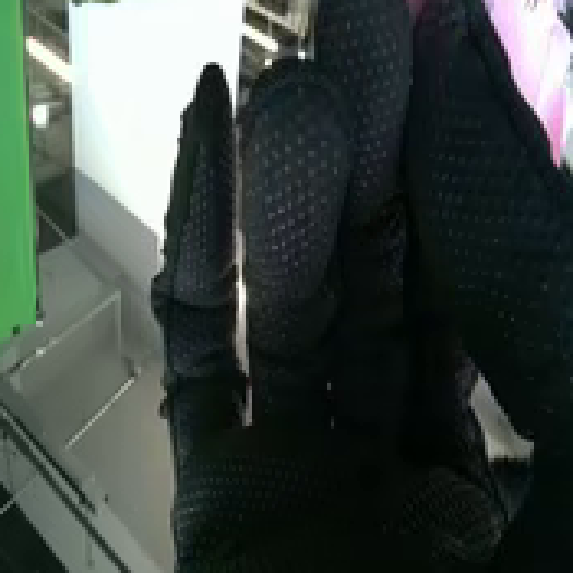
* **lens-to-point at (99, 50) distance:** 9.9 feet
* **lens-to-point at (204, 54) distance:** 8.9 feet
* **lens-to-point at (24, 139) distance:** 4.0 feet
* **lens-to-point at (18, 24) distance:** 3.7 feet
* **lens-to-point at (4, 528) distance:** 8.1 feet
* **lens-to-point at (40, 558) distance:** 8.2 feet
